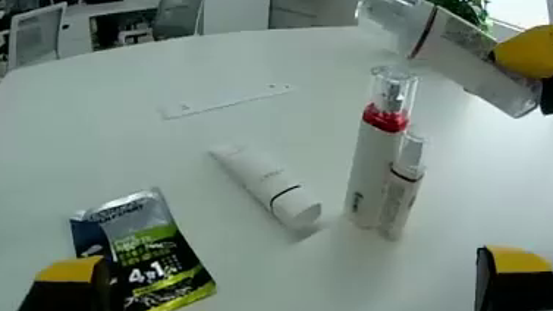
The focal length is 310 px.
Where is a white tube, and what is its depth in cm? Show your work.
Pixel: (269, 184)
Edge pixels: (255, 199), (282, 170)
Span in the image = √((282 - 255)² + (199 - 170)²) = 40 px
Actual span ≈ 4.4 cm
Depth = focal length · actual span / span in the image = 310 · 4.4 / 40 = 34.1 cm
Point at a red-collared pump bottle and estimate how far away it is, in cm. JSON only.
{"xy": [373, 145], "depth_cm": 27.4}
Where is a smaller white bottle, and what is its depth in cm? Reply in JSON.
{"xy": [401, 187], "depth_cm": 27.0}
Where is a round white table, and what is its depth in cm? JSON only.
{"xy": [82, 126], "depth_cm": 44.3}
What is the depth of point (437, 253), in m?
0.277
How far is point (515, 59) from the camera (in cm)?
12.8
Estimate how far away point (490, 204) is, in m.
0.344
